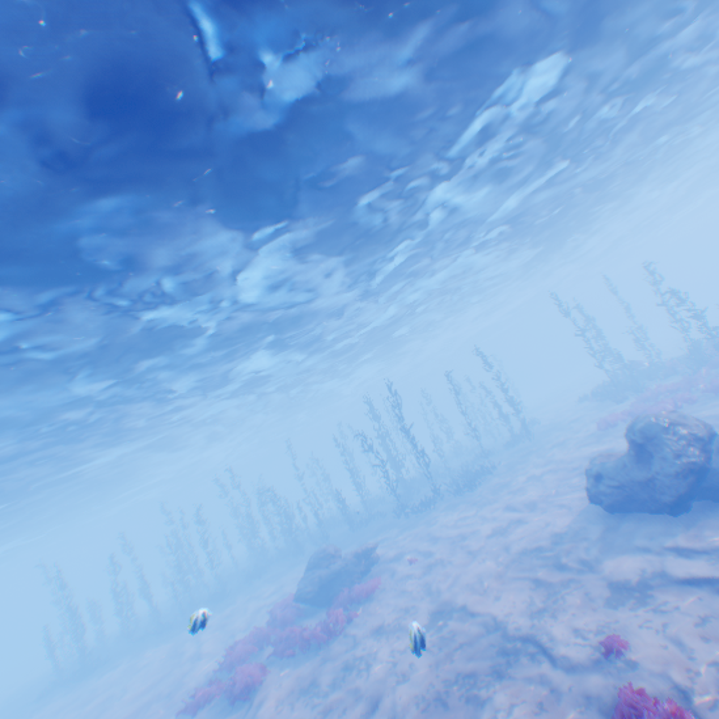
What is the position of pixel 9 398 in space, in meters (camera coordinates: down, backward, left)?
(1.41, -16.54, 13.12)

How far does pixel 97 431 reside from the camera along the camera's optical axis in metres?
25.3

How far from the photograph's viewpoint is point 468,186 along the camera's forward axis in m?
17.1

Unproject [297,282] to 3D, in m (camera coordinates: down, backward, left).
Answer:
(-3.45, -18.38, 2.66)

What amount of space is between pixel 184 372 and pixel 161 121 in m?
16.2

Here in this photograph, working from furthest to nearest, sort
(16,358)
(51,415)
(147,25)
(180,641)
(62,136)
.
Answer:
(180,641) → (51,415) → (16,358) → (62,136) → (147,25)

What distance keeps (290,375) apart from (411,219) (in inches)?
799

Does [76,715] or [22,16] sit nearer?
[22,16]

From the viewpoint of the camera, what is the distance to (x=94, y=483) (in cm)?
3932

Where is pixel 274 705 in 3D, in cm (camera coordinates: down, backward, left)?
(968, -1247, 235)

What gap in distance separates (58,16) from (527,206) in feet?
72.0

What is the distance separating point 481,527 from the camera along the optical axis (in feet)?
58.1

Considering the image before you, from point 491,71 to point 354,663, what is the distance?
55.9 ft

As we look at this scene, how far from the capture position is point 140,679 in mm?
22178

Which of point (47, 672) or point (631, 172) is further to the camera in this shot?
point (47, 672)

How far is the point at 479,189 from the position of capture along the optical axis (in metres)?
17.8

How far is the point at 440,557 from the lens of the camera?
16.8m

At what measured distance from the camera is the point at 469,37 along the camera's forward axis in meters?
9.58

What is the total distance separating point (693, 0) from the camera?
471 inches

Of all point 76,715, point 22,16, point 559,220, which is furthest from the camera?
point 559,220

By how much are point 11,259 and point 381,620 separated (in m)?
14.5

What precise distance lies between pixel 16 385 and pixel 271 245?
10601 millimetres

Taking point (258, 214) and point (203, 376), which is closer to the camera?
point (258, 214)
